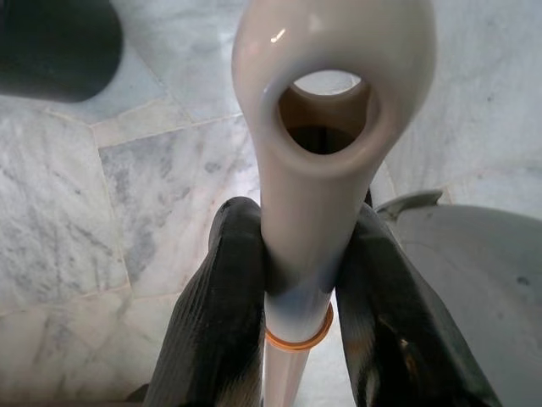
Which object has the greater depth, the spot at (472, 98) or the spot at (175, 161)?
the spot at (175, 161)
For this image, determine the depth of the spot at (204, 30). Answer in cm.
63.2 cm
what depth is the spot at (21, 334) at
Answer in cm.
81.1 cm
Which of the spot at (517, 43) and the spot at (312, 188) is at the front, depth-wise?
the spot at (312, 188)
